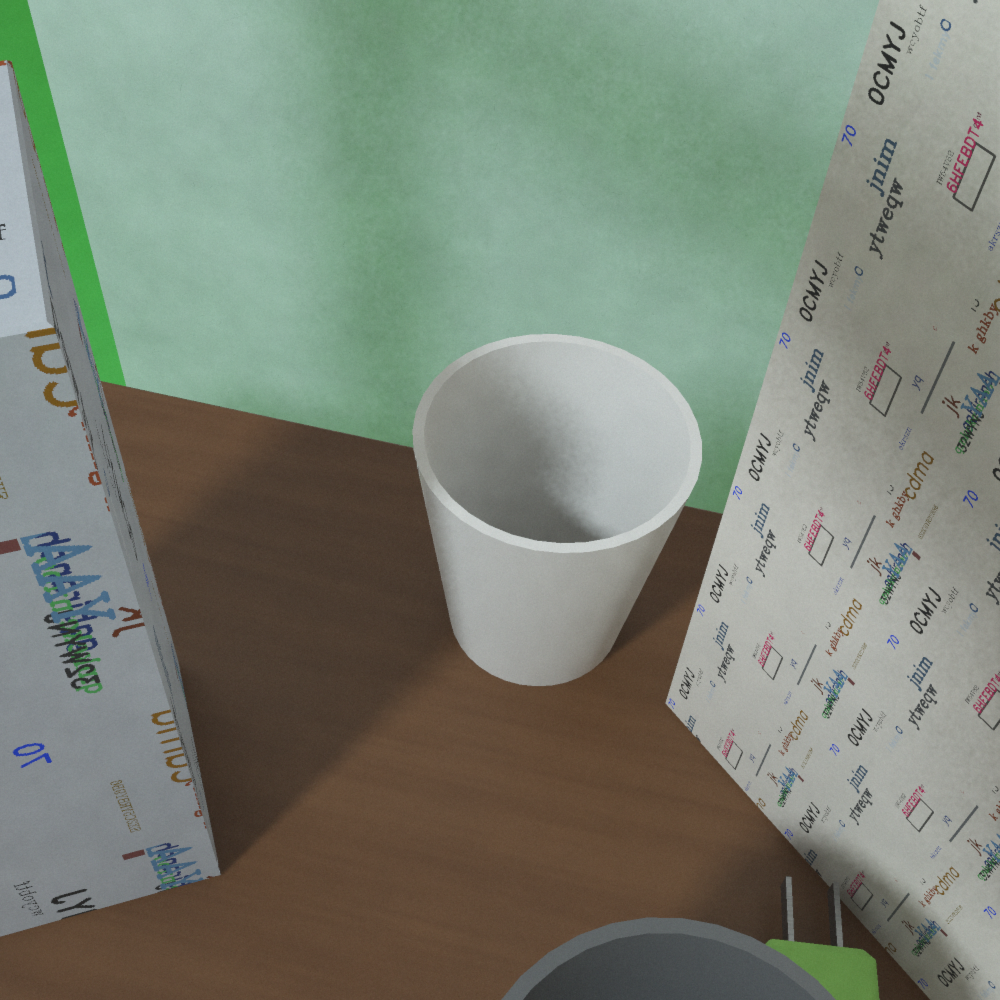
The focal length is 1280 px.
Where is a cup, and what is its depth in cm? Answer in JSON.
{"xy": [555, 479], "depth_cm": 39.7}
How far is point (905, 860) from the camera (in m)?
0.315
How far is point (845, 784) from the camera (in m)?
0.323
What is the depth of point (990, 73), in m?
0.197
